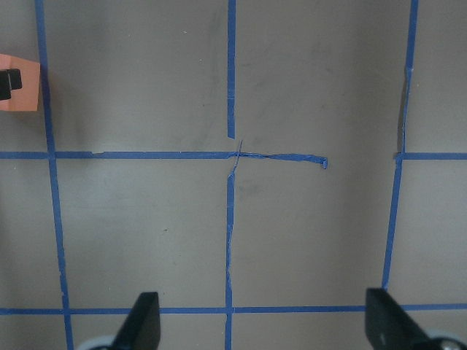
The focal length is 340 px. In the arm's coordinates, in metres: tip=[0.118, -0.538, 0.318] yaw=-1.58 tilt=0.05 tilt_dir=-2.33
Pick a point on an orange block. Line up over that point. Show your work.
Orange block: pixel (25, 98)
Going straight down, the gripper lands at: (236, 185)
Offset right in the image: about -0.259 m
Offset up in the image: about 0.124 m
Image right, in the arm's axes = (cos(yaw), sin(yaw)) = (cos(-1.58), sin(-1.58)) = (-0.009, -1.000)
Image up, in the arm's axes = (-sin(yaw), cos(yaw)) = (1.000, -0.009)
Move = offset right * image right + offset up * image up = -0.259 * (-0.009, -1.000) + 0.124 * (1.000, -0.009) = (0.126, 0.258) m
Target = tip + move = (0.118, -0.538) + (0.126, 0.258) = (0.244, -0.280) m
Distance to move = sqrt(0.126^2 + 0.258^2) = 0.287 m
Lined up before the move (within 0.02 m)? 0.287 >= 0.02, so no
